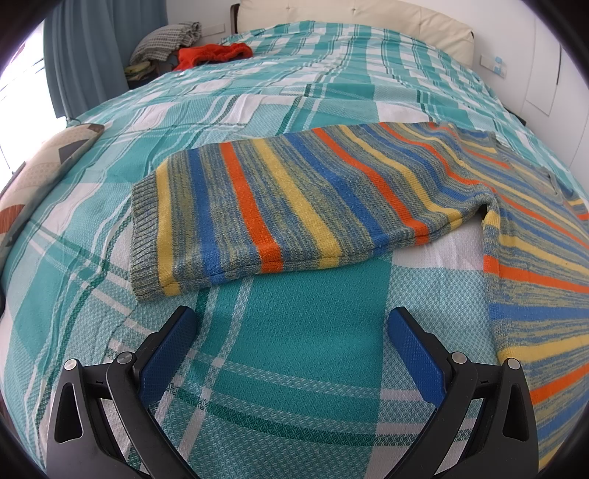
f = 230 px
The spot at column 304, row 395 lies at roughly 8 cm from the camera.
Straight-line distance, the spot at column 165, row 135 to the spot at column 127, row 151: 5 cm.
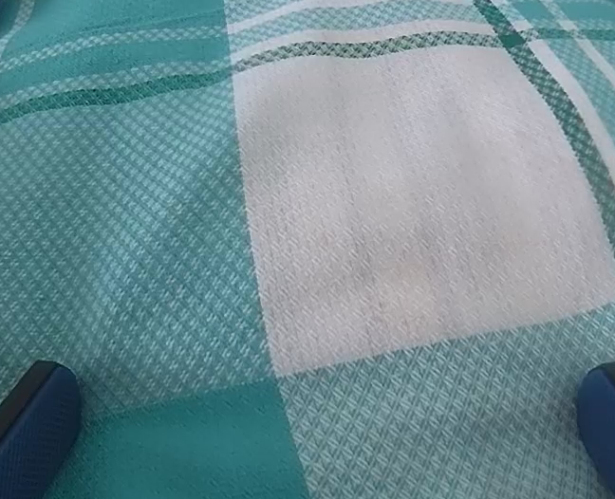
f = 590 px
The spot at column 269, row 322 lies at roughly 11 cm from the camera.
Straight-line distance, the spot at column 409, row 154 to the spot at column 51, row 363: 9 cm.
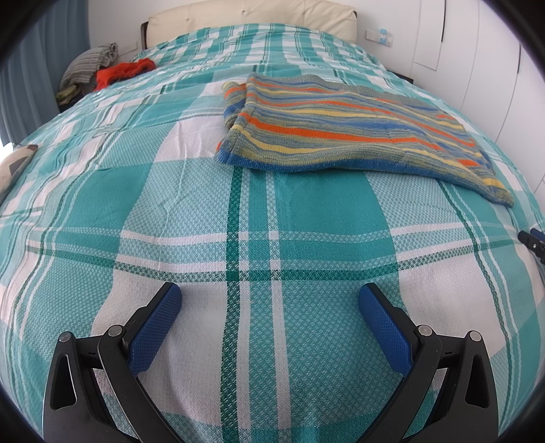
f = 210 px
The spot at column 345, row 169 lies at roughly 15 cm from the camera.
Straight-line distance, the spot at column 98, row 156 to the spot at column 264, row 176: 19 cm.
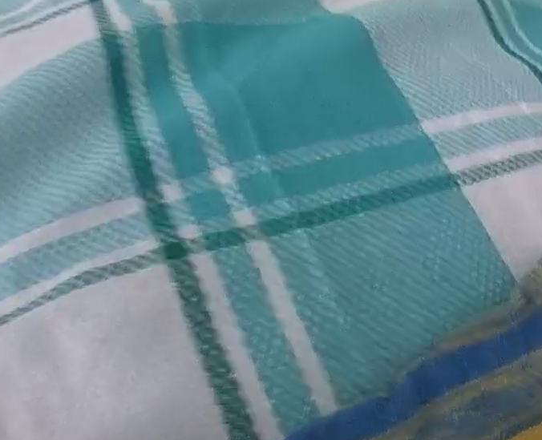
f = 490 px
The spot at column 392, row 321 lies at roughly 13 cm from the camera.
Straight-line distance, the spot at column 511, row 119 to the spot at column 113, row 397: 17 cm.
